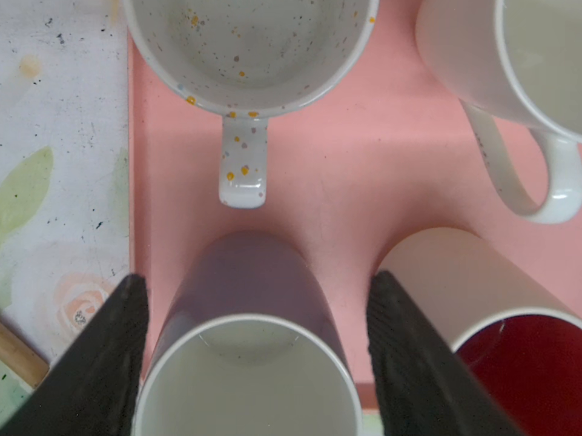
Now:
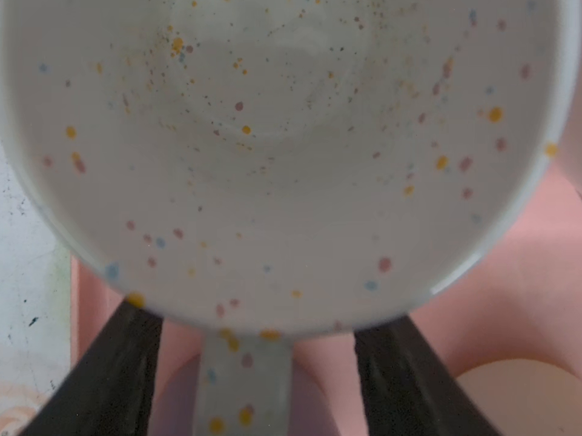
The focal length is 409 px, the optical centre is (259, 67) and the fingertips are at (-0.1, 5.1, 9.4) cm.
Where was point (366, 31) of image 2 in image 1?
[315, 4]
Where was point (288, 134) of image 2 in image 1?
[269, 75]
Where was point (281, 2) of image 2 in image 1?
out of view
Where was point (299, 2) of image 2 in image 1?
out of view
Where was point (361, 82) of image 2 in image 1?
[314, 37]
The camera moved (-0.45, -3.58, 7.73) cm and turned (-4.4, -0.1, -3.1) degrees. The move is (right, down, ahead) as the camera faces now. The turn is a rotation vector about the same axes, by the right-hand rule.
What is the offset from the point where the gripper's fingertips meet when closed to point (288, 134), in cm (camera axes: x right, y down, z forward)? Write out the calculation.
Same point in image 1: (269, 75)
Lens distortion: small
Corrected for the turn = (269, 75) rotated by (4.4, 0.1, 3.1) degrees = (270, 44)
Parallax in y = 44 - 134 = -90 px
Pixels from centre = 44 - 67 = -23 px
Depth = (focal length × move down - pixels from centre × move ahead) / parallax = (409 × (-3.58) - (-23) × 7.73) / (-90) = (-1464.22 - (-177.79)) / (-90) = -1286.43 / (-90) = 14.3 cm
Right of the camera = (x - centre x) × depth / focal length = (288 - 259) × 14.3 / 409 = 1.0 cm
Down from the camera = (y - centre y) × depth / focal length = (134 - 67) × 14.3 / 409 = 2.3 cm
Offset = (right, down, depth) - fingertips = (1.0, 2.3, 14.3) - (-0.1, 5.1, 9.4) = (1.1, -2.8, 4.9) cm
Is that point where the fingertips would close? no
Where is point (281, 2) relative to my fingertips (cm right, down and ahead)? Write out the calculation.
Same point in image 1: out of view, so can't triangulate
Depth by eye ≈ 14.5 cm
Right of the camera = (x - centre x) × depth / focal length = (281 - 259) × 14.5 / 409 = 0.8 cm
Down from the camera = (y - centre y) × depth / focal length = (2 - 67) × 14.5 / 409 = -2.3 cm
Offset = (right, down, depth) - fingertips = (0.8, -2.3, 14.5) - (-0.1, 5.1, 9.4) = (0.9, -7.4, 5.1) cm
Is that point where the fingertips would close? no
